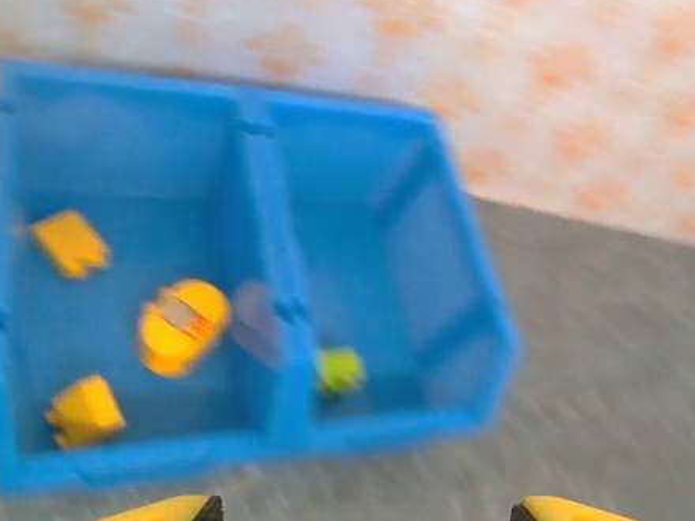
depth reading for pixel (607, 482) (cm) = 50.8
depth reading for pixel (506, 259) (cm) = 60.4
depth reading for the divider @ (264, 278) (cm) = 36.5
depth reading for pixel (694, 38) (cm) = 49.5
